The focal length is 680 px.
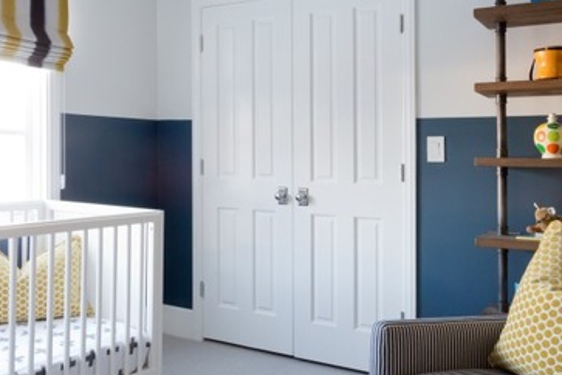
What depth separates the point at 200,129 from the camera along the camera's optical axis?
12.9 feet

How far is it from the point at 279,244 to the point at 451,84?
3.95 feet

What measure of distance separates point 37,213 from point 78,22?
1.02m

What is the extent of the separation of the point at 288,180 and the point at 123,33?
123 centimetres

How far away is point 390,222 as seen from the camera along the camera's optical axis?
3395 mm

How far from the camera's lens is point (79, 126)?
3.48 m

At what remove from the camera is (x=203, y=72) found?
390 cm

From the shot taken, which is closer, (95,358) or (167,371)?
(95,358)

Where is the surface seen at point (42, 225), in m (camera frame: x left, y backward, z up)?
(0.80, -2.22, -0.13)

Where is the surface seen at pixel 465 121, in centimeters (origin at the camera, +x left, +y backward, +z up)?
(-84, -322, 30)

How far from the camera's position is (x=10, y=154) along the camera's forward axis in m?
3.14

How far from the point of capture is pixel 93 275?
3.17 meters

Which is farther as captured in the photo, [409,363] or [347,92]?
[347,92]

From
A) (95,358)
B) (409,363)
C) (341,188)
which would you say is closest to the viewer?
(409,363)

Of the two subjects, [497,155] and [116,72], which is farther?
[116,72]

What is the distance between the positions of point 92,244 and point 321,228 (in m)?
1.19

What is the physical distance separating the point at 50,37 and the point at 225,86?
40.4 inches

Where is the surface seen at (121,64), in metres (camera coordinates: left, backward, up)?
(0.89, -3.77, 0.68)

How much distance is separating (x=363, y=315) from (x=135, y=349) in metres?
1.29

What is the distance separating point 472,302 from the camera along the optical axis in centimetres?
322

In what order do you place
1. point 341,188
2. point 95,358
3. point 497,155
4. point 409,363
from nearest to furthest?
1. point 409,363
2. point 95,358
3. point 497,155
4. point 341,188

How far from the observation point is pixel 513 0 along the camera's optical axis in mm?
3119

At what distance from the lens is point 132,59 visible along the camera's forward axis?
385cm
